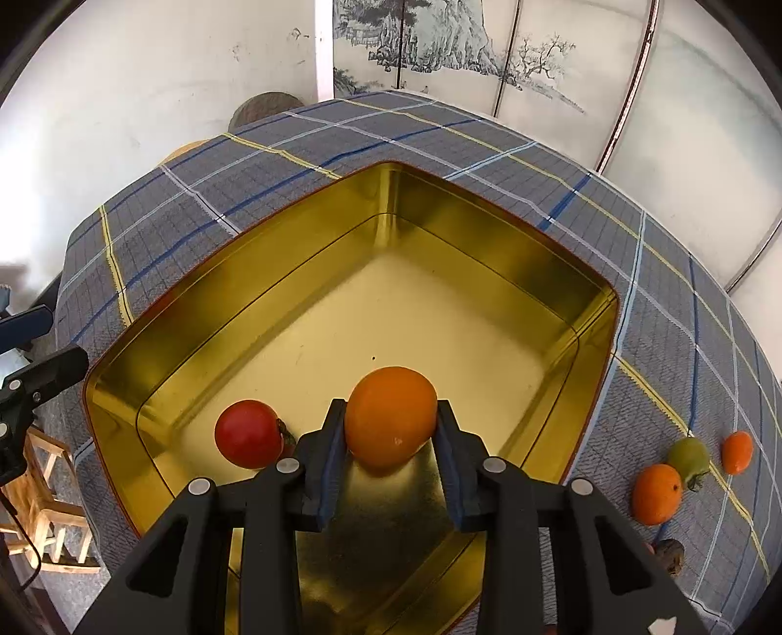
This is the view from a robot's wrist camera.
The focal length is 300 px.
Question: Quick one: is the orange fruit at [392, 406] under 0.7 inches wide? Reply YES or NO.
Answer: NO.

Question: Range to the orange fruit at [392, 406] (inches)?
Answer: 4.0 inches.

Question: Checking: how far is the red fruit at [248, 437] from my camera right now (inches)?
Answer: 4.3 inches.

